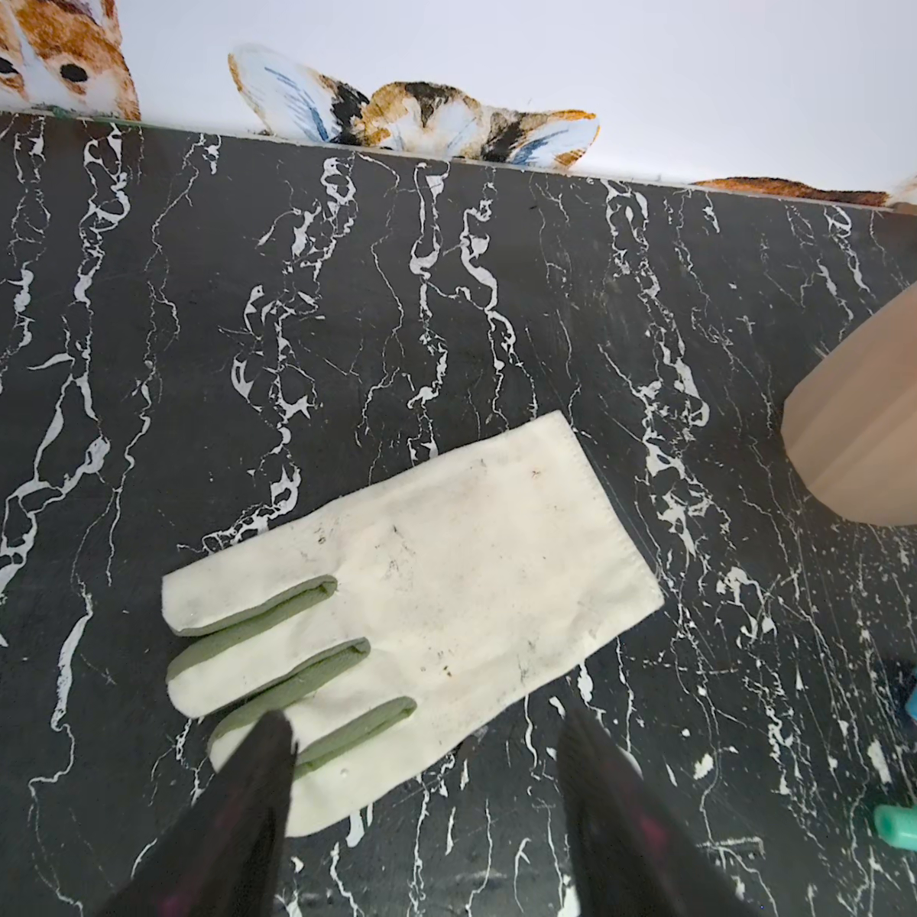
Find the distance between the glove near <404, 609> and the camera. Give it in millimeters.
Approximately 274 mm.
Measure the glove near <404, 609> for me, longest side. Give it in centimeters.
Around 22.7 cm, longest side.
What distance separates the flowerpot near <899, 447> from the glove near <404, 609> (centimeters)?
Looks like 28.4 cm.
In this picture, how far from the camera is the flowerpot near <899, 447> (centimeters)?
About 28.2 cm.
